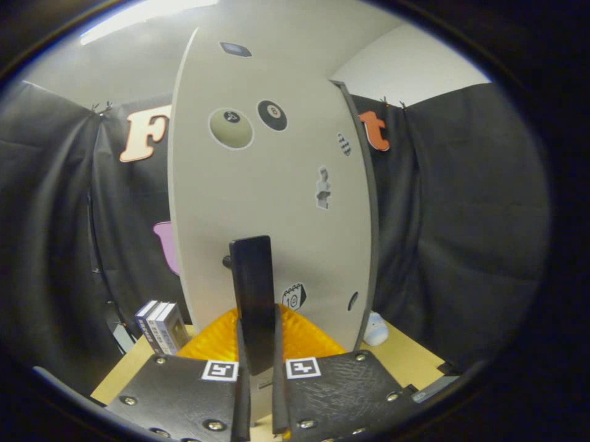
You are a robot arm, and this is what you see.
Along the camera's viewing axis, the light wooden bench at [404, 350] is 52.8 cm out.
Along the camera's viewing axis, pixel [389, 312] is 110.3 cm out.
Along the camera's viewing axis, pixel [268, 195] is 20.0 cm out.
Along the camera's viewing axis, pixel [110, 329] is 50.7 cm out.
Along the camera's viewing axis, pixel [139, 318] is 41.4 cm out.
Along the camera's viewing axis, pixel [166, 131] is 63.9 cm out.
